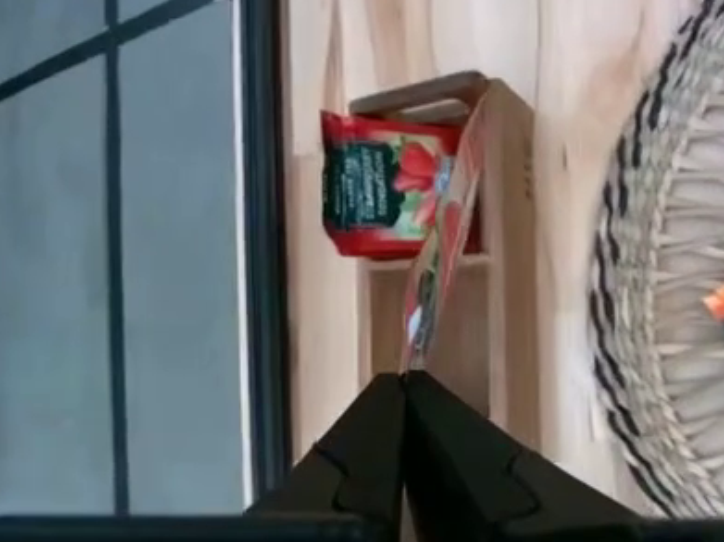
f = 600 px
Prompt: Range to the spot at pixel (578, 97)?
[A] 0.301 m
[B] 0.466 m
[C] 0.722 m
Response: A

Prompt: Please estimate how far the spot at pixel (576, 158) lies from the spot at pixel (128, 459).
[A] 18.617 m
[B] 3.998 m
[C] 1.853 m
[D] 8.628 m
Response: C

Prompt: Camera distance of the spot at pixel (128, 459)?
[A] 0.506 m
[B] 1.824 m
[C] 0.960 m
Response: B

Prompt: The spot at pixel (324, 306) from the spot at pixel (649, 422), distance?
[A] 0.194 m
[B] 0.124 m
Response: A

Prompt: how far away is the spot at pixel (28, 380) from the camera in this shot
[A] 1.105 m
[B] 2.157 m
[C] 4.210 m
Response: B

